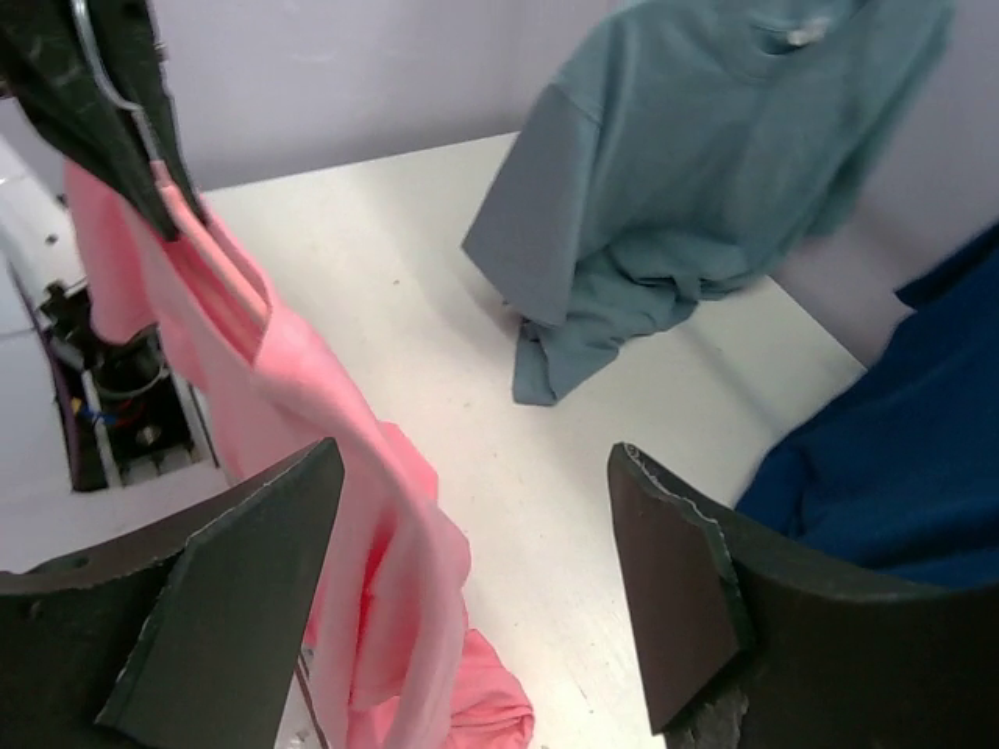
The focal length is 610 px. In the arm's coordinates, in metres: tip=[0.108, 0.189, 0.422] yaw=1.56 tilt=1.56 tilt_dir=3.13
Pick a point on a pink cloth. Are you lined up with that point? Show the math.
Pink cloth: at (372, 678)
Where the gripper would land if it went straight down: (450, 590)
Offset right in the image: about -0.030 m
Offset up in the image: about -0.010 m
Image right, in the arm's axes = (cos(yaw), sin(yaw)) = (cos(1.56), sin(1.56)) = (0.011, 1.000)
Image up, in the arm's axes = (-sin(yaw), cos(yaw)) = (-1.000, 0.011)
Move = offset right * image right + offset up * image up = -0.030 * (0.011, 1.000) + (-0.010) * (-1.000, 0.011) = (0.010, -0.030) m
New position = tip + move = (0.108, 0.189) + (0.010, -0.030) = (0.118, 0.159) m
Length of the move = sqrt(0.010^2 + (-0.030)^2) = 0.032 m
Lined up (within 0.02 m)? 0.032 >= 0.02, so no
